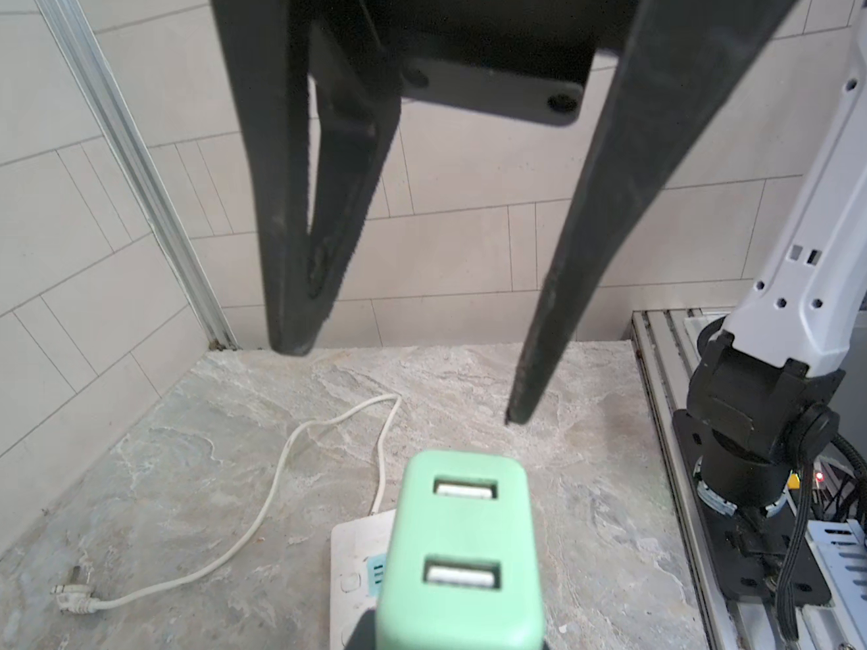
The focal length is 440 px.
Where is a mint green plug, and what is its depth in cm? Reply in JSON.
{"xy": [462, 601], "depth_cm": 6.7}
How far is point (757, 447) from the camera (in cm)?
31.3
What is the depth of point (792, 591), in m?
0.33
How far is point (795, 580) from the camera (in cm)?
32.8
